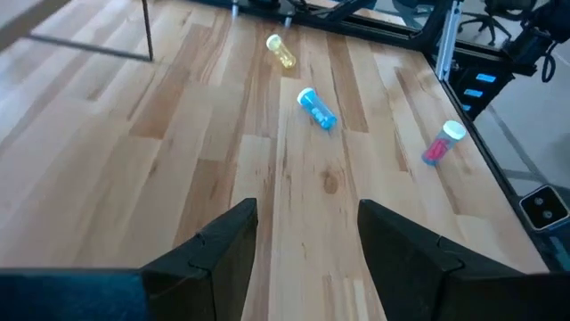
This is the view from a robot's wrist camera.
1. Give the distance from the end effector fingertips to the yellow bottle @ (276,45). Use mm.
439 mm
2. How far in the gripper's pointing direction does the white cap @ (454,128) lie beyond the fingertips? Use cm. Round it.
26 cm
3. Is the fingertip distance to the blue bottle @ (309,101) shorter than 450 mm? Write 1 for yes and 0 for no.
1
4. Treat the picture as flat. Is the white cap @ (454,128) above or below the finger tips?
above
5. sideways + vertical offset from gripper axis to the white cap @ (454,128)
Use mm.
200 mm right, 27 mm down
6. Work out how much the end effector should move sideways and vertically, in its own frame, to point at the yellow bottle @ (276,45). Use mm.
29 mm left, 76 mm up
